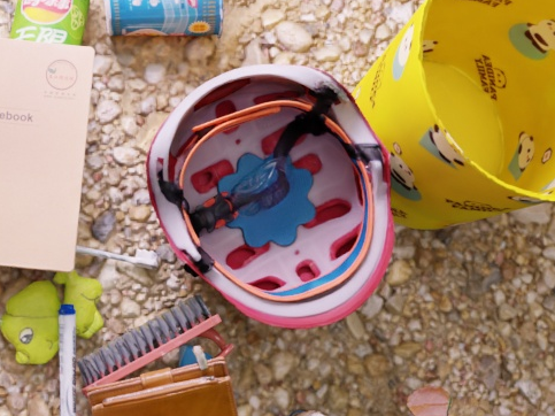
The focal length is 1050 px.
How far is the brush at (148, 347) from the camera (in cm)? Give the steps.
Opposite edges: (79, 381), (208, 307)
Real size across the line of sight ~ 13.9 cm
Size in the image = sqrt((208 - 79)**2 + (381 - 307)**2) = 149 px
Depth = focal length * real size / size in the image = 1050 * 13.9 / 149 = 98.0 cm
